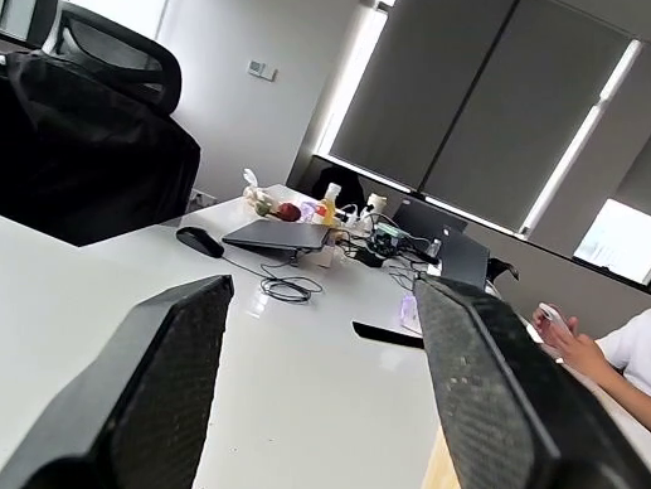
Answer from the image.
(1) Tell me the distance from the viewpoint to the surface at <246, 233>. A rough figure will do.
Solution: Around 965mm.
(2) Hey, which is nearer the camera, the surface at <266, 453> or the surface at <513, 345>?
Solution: The surface at <513, 345>.
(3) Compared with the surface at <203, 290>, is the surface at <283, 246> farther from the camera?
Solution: Yes.
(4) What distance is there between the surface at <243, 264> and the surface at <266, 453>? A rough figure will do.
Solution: Around 491mm.
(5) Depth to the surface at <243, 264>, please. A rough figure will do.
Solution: Around 809mm.
